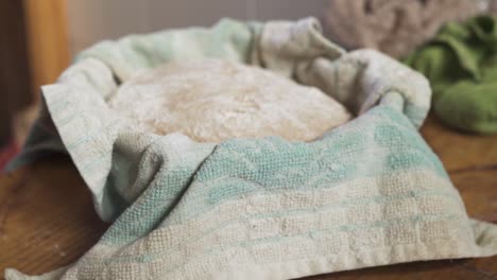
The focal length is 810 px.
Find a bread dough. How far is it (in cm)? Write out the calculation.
Position in the image: (225, 103)
Edge pixels: (110, 97), (348, 114)
Size in pixels = sqrt((348 - 110)^2 + (114 - 97)^2) = 239 px
True size ≈ 21.0 cm
Distance from the camera = focal length * true size / size in pixels = 810 * 21.0 / 239 = 71.2 cm
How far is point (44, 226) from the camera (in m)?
0.676
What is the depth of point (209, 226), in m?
0.583
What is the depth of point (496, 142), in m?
0.793
